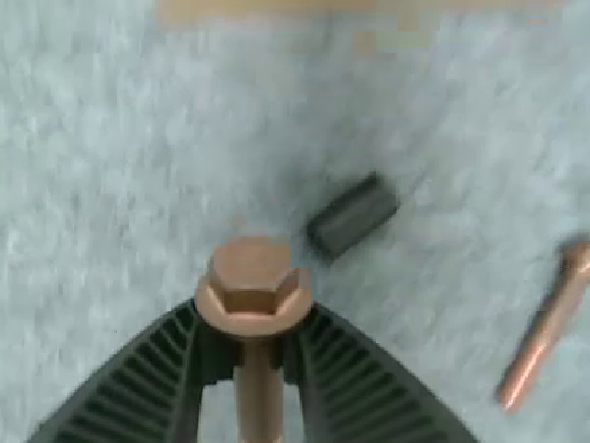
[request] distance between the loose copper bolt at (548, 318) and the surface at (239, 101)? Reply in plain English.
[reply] Best guess: 6.0 inches.
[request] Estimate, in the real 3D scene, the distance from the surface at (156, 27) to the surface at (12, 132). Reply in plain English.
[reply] Roughly 2.7 inches in a straight line.
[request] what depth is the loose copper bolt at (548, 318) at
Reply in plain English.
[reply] The depth is 9.8 inches.
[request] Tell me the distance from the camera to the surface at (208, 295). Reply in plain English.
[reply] That's 4.7 inches.
